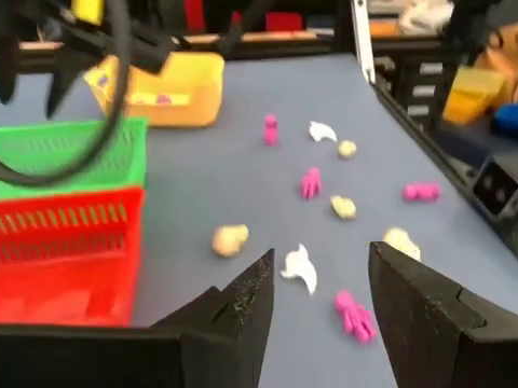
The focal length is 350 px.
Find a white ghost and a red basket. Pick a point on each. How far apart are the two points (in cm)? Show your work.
White ghost: pixel (301, 269), depth: about 26.2 cm
Red basket: pixel (37, 254), depth: about 26.9 cm
Gap in the image plane: about 20.5 cm
Depth gap = 26.9 - 26.2 = 0.7 cm
Straight-line distance = sqrt(gap in the image plane^2 + depth gap^2) = sqrt(20.5^2 + 0.7^2) = 20.5 cm
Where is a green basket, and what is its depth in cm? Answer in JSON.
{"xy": [35, 149], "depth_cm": 33.2}
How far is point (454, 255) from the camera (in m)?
0.285
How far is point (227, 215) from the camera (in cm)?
31.8
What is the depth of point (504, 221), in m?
0.297
